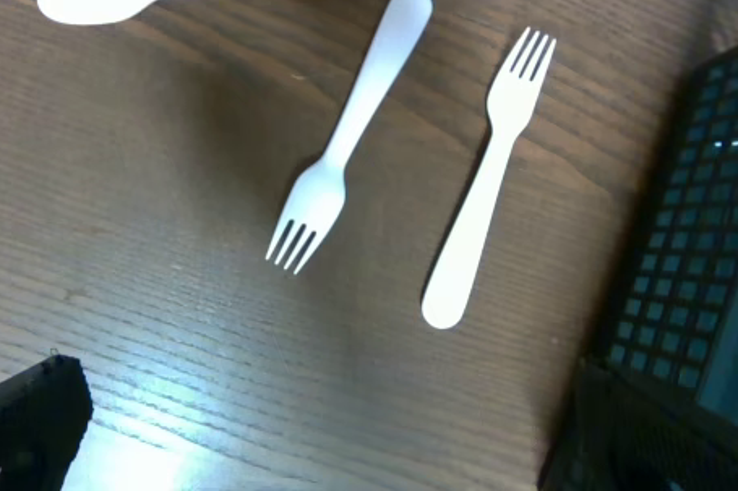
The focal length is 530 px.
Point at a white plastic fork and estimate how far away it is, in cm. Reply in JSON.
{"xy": [523, 72], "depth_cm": 28.4}
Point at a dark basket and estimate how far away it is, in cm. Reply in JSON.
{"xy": [720, 320], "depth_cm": 20.9}
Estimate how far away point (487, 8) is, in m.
0.28
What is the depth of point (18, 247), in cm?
23.9
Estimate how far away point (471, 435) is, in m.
0.27
